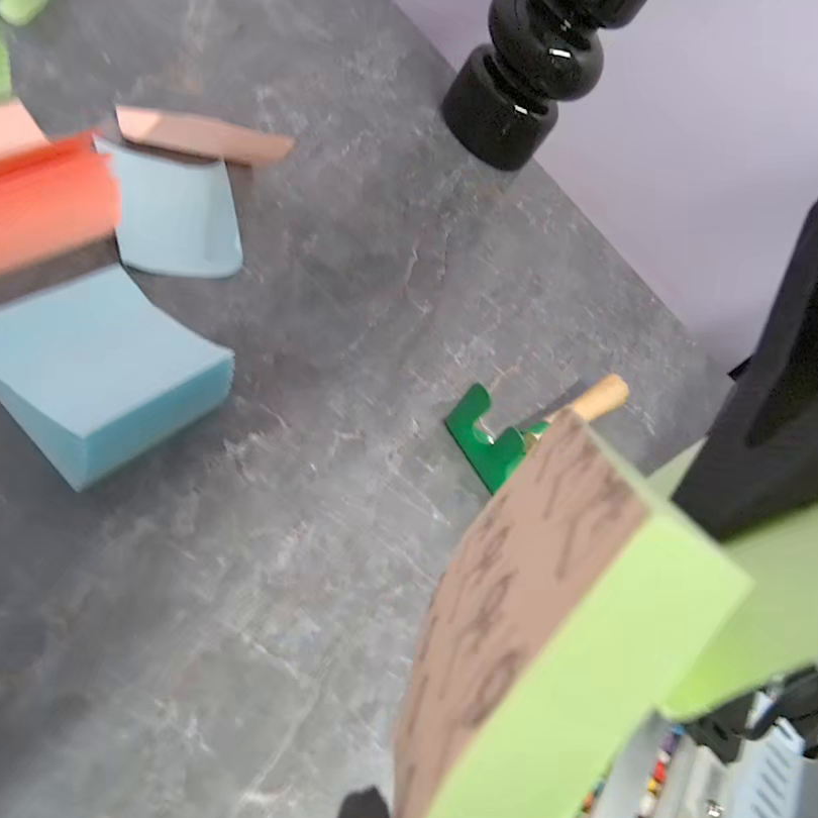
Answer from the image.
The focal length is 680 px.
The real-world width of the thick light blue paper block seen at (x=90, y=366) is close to 7.7 centimetres.
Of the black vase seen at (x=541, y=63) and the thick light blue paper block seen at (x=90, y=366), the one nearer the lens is the thick light blue paper block.
